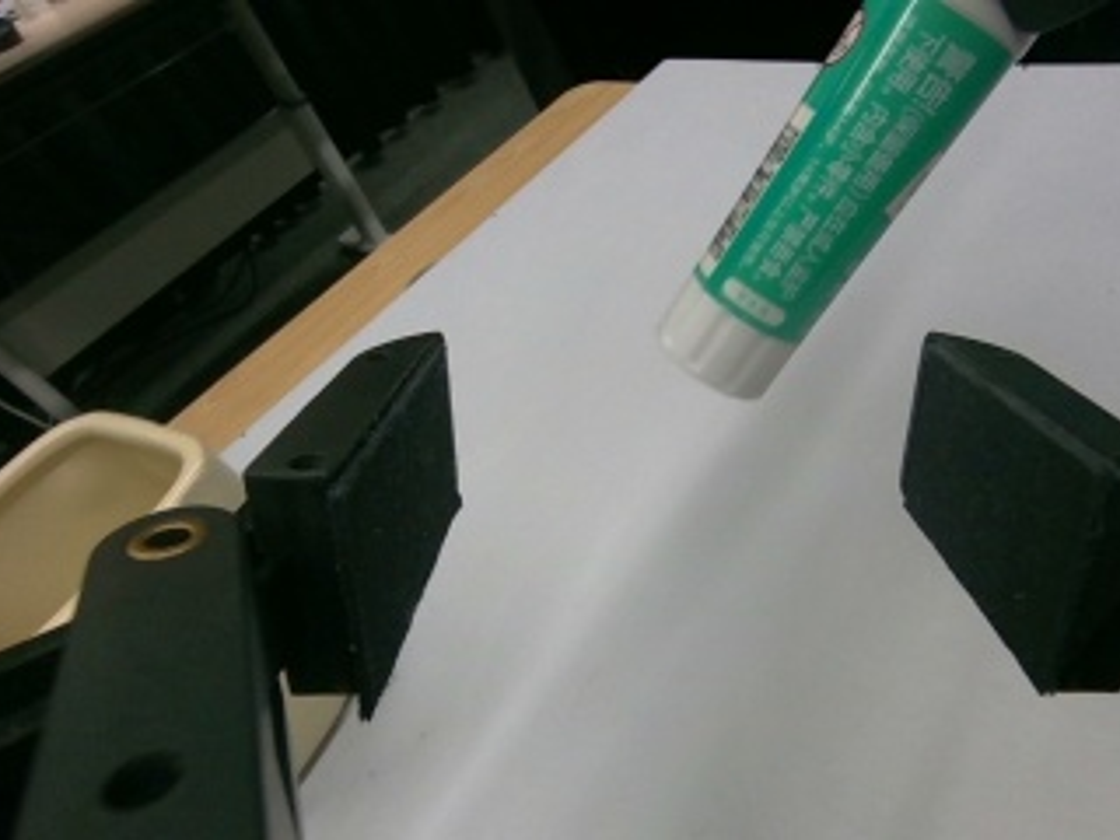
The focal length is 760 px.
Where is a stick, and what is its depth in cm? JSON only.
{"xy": [834, 180], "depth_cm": 12.1}
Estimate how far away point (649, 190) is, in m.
0.45
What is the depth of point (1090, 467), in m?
0.07
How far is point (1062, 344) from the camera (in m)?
0.28
